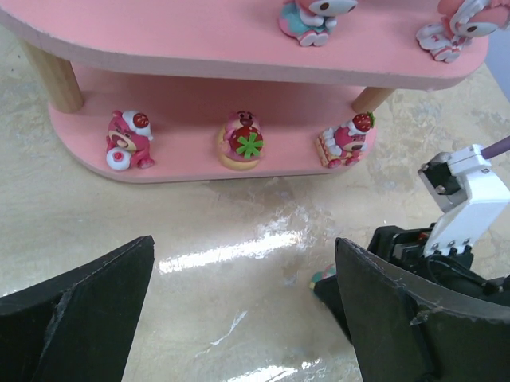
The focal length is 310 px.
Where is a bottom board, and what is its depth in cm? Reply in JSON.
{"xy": [186, 109], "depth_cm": 35.1}
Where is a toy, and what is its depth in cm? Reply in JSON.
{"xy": [468, 19], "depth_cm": 20.2}
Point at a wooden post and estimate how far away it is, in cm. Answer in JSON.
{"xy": [53, 71], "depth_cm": 25.7}
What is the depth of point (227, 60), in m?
0.180
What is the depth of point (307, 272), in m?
0.352
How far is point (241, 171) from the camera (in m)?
0.342
